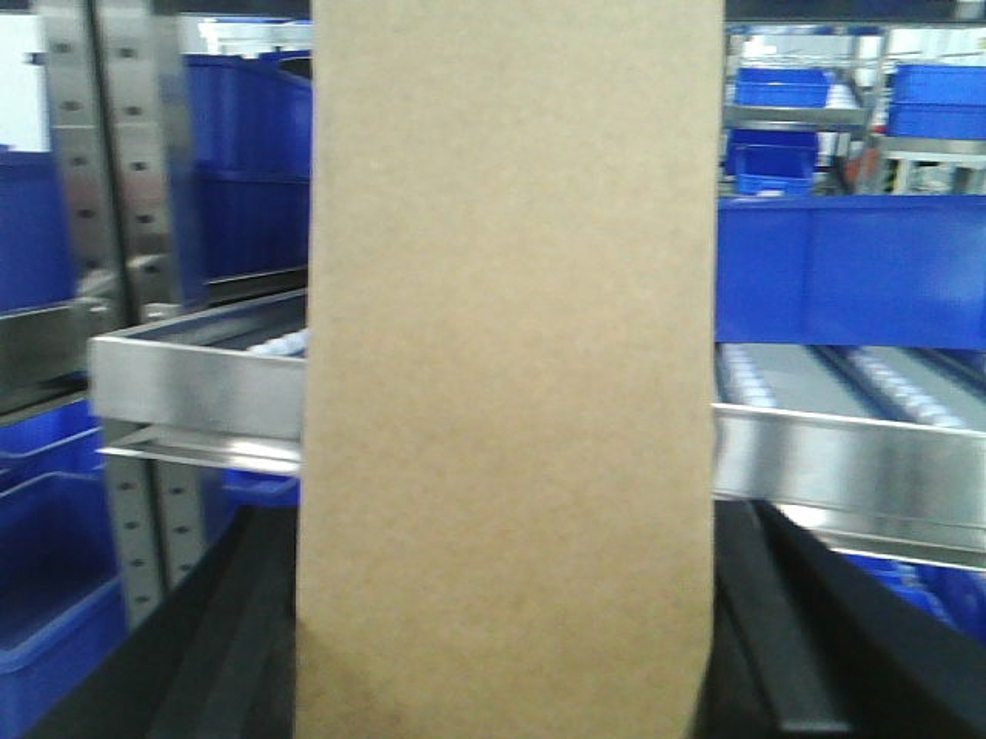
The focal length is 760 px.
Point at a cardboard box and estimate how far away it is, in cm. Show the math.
Location: (509, 337)
Edges: (308, 365), (711, 373)
Apparent size = √((711 − 308)² + (373 − 365)²) = 403 px
Physical size ≈ 4.6 cm
Depth = focal length × physical size / apparent size = 760 × 4.6 / 403 = 8.7 cm
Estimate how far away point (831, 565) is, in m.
0.09
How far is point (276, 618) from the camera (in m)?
0.08
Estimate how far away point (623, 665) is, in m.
0.09
